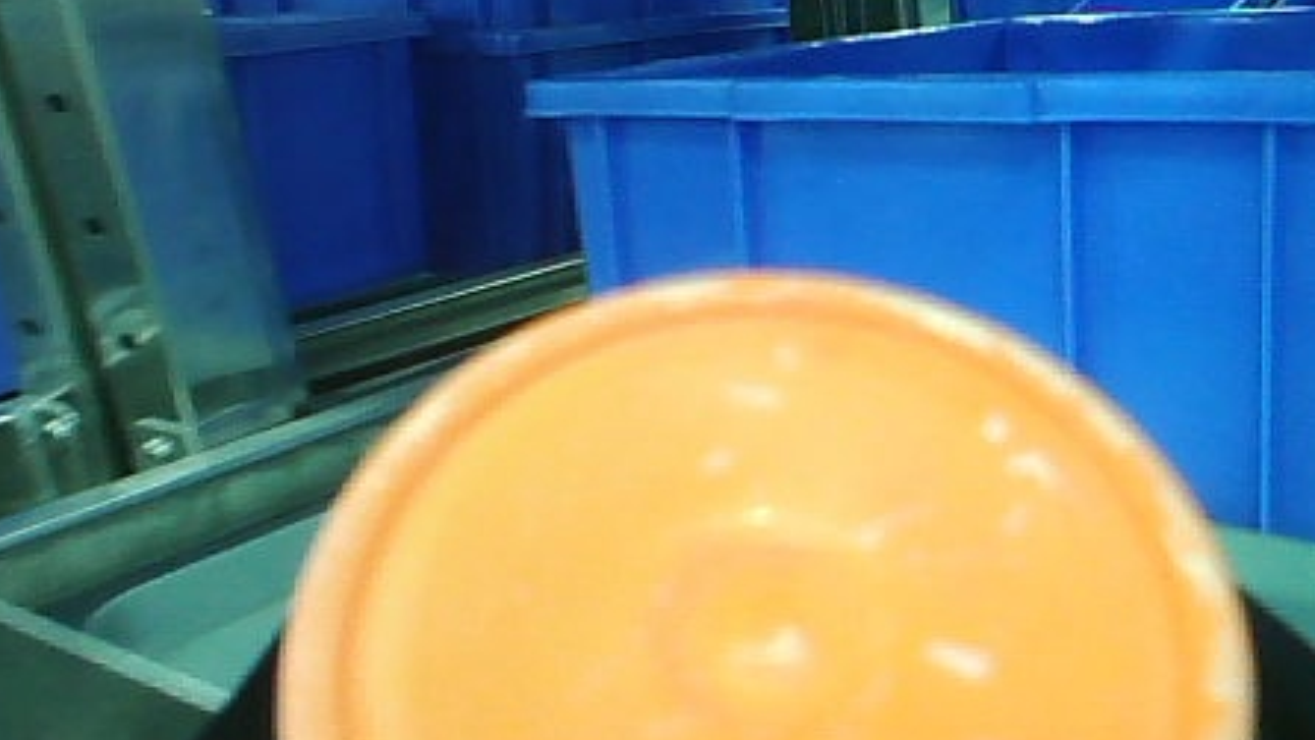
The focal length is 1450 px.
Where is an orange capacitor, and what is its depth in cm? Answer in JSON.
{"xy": [768, 650], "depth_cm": 8.3}
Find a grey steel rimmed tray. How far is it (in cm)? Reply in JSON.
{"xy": [69, 638], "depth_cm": 46.4}
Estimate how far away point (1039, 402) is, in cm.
9.4
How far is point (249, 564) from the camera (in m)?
0.548
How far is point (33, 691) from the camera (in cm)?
47.1
